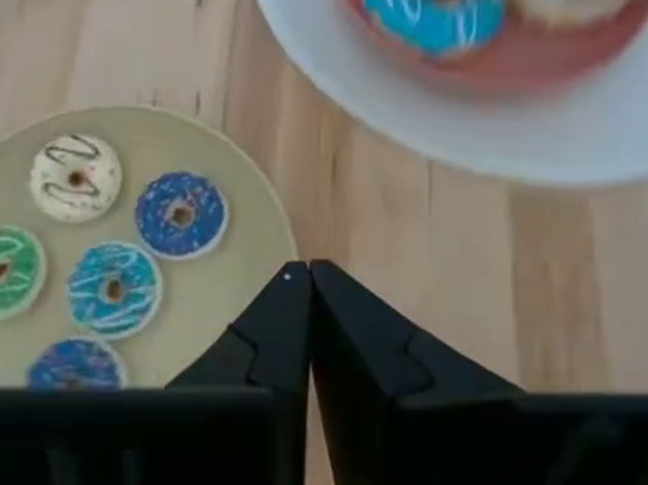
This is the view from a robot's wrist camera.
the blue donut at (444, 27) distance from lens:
30.0 centimetres
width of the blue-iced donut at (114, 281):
4.6 centimetres
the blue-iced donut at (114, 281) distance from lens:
27.3 centimetres
